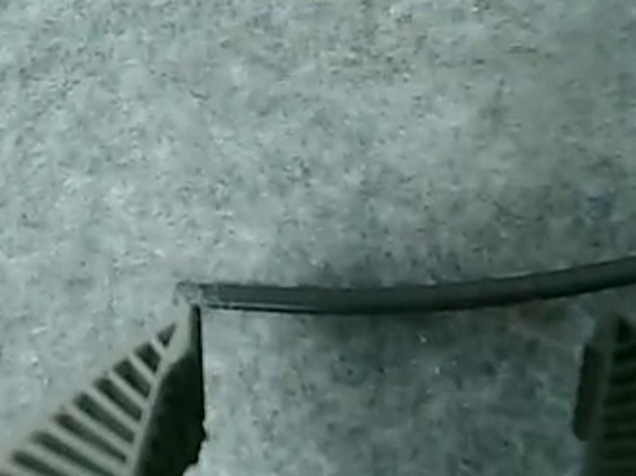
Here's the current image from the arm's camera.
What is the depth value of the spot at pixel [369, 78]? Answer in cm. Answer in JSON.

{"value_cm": 17.0}

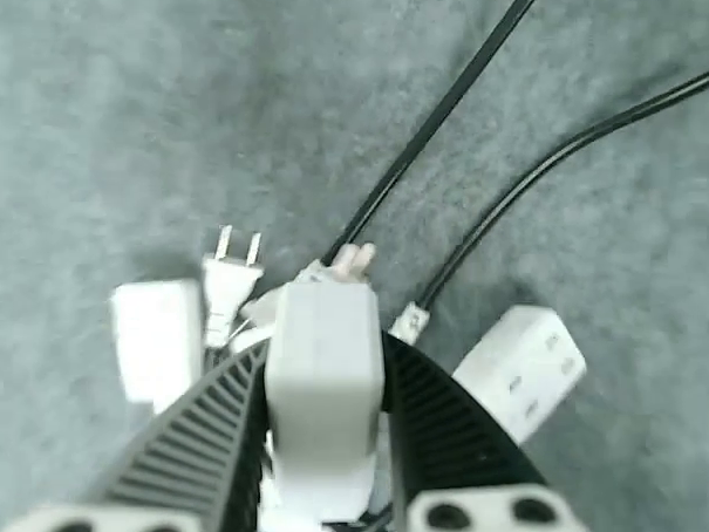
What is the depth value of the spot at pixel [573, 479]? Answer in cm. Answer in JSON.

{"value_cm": 21.5}

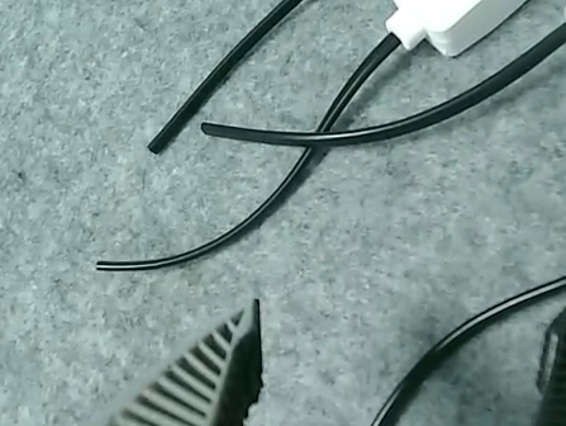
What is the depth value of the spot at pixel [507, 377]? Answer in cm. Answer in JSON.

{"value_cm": 13.9}

